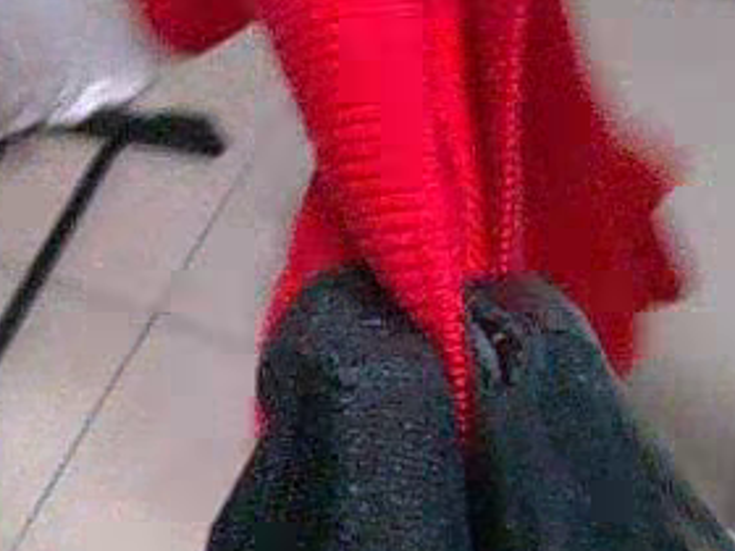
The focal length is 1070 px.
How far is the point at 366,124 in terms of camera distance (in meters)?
0.077

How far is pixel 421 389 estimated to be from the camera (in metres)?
0.069

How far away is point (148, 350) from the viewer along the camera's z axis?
1.013m

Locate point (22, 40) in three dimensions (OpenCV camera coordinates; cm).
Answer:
(-35.2, -24.0, 106.8)

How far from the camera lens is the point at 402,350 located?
0.236 feet

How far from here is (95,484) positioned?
95.6 cm

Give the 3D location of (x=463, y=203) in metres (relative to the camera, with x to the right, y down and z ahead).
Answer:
(0.008, -0.006, 0.085)

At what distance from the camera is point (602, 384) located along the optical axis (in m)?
0.072

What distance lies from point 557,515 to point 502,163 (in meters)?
0.039

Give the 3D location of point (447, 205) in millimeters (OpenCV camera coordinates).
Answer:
(6, -5, 78)

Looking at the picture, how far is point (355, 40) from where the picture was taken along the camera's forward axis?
0.077 meters

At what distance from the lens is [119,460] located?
37.86 inches

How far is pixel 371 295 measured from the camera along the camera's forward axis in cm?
7.7
